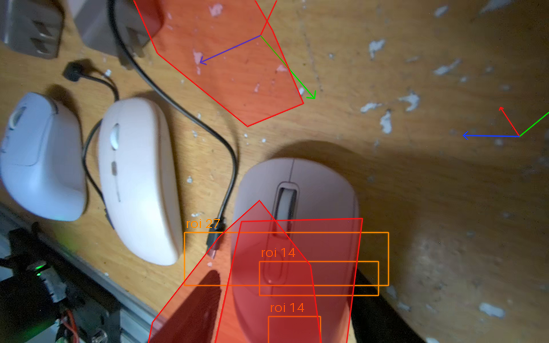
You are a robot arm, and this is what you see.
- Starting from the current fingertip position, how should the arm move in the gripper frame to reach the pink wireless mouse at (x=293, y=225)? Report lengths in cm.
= right by 0.6, up by 3.4, back by 0.2
